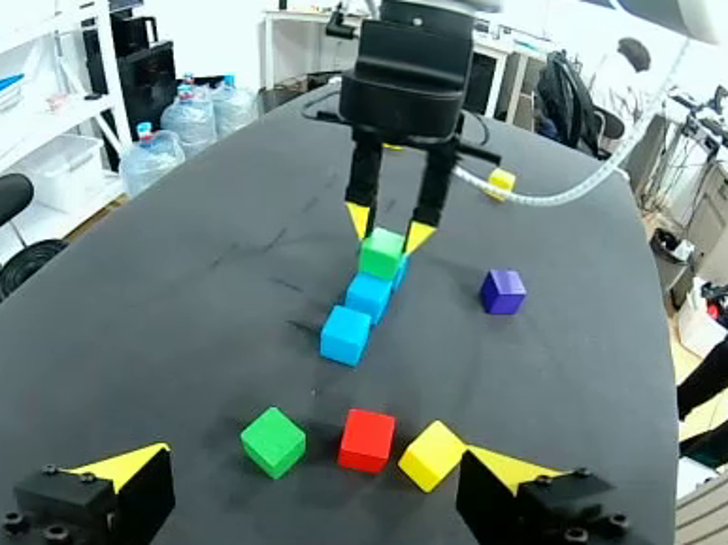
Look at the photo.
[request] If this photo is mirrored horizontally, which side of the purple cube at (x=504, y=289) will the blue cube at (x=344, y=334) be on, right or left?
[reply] Right
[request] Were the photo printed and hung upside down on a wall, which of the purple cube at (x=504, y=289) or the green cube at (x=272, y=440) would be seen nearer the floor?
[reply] The purple cube
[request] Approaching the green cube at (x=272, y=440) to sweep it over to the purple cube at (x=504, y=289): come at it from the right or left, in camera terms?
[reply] Left
